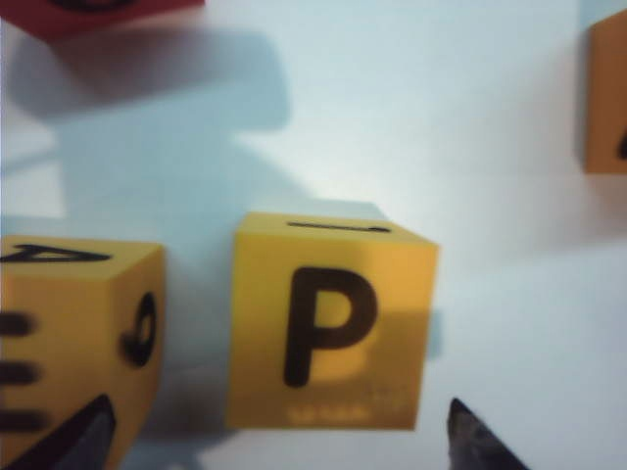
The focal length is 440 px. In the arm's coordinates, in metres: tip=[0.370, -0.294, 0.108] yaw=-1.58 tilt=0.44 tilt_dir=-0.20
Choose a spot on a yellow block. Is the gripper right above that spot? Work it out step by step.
Yellow block: at (331, 293)
Going straight down, the gripper lands at: (278, 387)
Offset right in the picture ≈ 0.012 m
Offset up in the picture ≈ 0.024 m
Picture right, in the arm's axes = (cos(yaw), sin(yaw)) = (cos(-1.58), sin(-1.58)) = (-0.009, -1.000)
Picture up, in the arm's axes = (-sin(yaw), cos(yaw)) = (1.000, -0.009)
Move = offset right × picture right + offset up × picture up = 0.012 × (-0.009, -1.000) + 0.024 × (1.000, -0.009) = (0.024, -0.012) m
Goal = tip + move = (0.370, -0.294) + (0.024, -0.012) = (0.394, -0.306) m
Length of the move = √(0.024² + (-0.012)²) = 0.027 m
Lined up (within 0.02 m)? 0.027 ≥ 0.02, so no
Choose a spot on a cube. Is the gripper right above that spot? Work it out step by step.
Cube: at (605, 151)
Going straight down, the gripper lands at: (278, 387)
Offset right in the picture ≈ 0.107 m
Offset up in the picture ≈ 0.066 m
Picture right, in the arm's axes = (cos(yaw), sin(yaw)) = (cos(-1.58), sin(-1.58)) = (-0.009, -1.000)
Picture up, in the arm's axes = (-sin(yaw), cos(yaw)) = (1.000, -0.009)
Move = offset right × picture right + offset up × picture up = 0.107 × (-0.009, -1.000) + 0.066 × (1.000, -0.009) = (0.065, -0.108) m
Goal = tip + move = (0.370, -0.294) + (0.065, -0.108) = (0.435, -0.402) m
Length of the move = √(0.065² + (-0.108)²) = 0.126 m
Lined up (within 0.02 m)? 0.126 ≥ 0.02, so no
